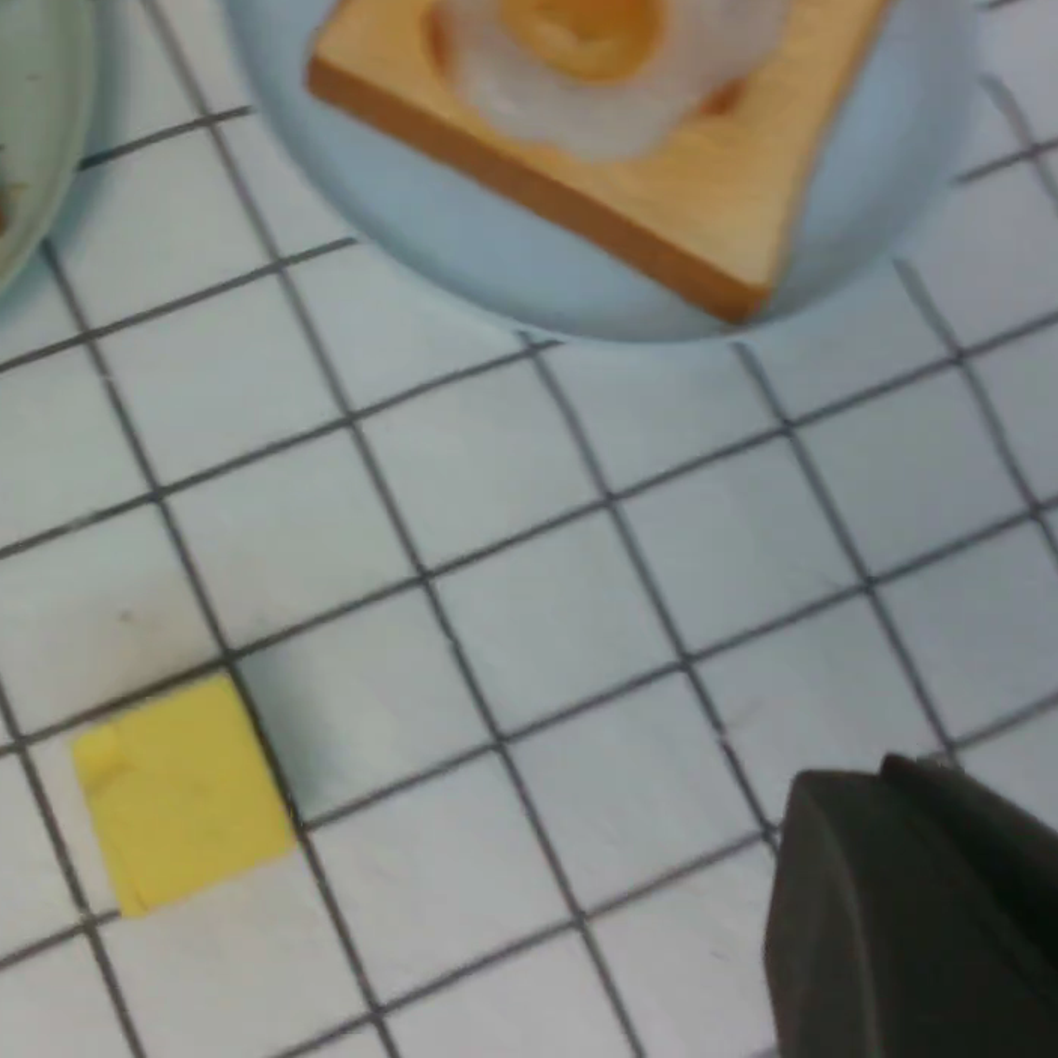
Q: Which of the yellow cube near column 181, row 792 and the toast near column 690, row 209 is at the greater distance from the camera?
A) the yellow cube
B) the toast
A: B
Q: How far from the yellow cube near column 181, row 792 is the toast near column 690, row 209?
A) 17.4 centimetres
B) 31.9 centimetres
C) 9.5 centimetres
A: A
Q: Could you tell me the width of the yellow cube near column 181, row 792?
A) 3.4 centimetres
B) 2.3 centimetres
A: A
